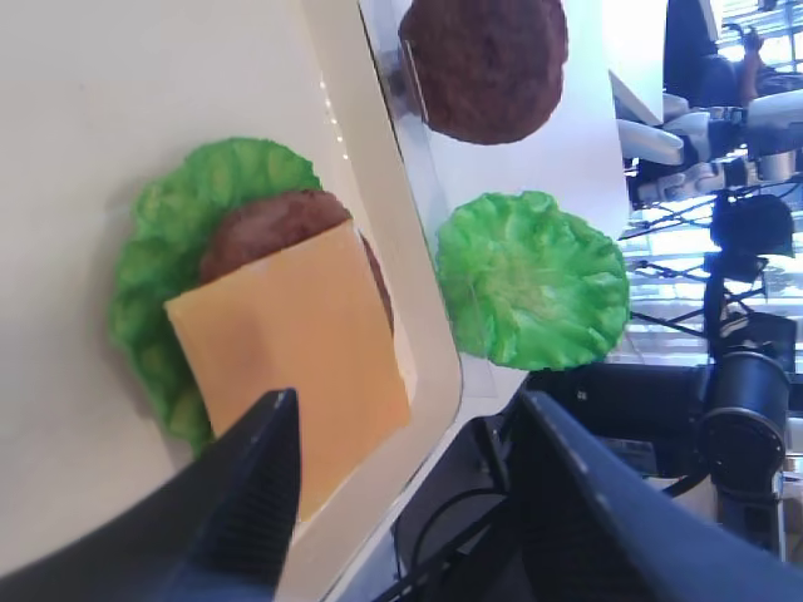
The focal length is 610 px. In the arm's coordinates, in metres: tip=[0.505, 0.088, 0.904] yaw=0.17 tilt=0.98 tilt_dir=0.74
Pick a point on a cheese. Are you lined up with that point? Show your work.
Cheese: at (296, 320)
Going straight down, the gripper lands at: (92, 382)
Offset right in the image ≈ 0.047 m
Offset up in the image ≈ 0.019 m
Image right, in the arm's axes = (cos(yaw), sin(yaw)) = (cos(0.17), sin(0.17)) = (0.986, 0.169)
Image up, in the arm's axes = (-sin(yaw), cos(yaw)) = (-0.169, 0.986)
Move = offset right × image right + offset up × image up = 0.047 × (0.986, 0.169) + 0.019 × (-0.169, 0.986) = (0.043, 0.027) m
New position = tip + move = (0.505, 0.088) + (0.043, 0.027) = (0.548, 0.115) m
Length of the move = √(0.043² + 0.027²) = 0.051 m
Lined up (within 0.02 m)? 0.051 ≥ 0.02, so no
